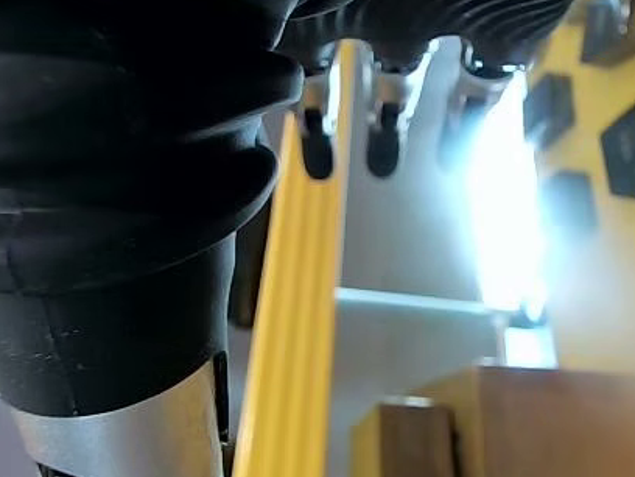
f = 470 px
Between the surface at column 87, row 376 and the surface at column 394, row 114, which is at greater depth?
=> surface at column 394, row 114
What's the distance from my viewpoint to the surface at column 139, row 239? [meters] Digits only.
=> 0.052
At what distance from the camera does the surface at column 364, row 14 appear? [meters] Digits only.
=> 0.080
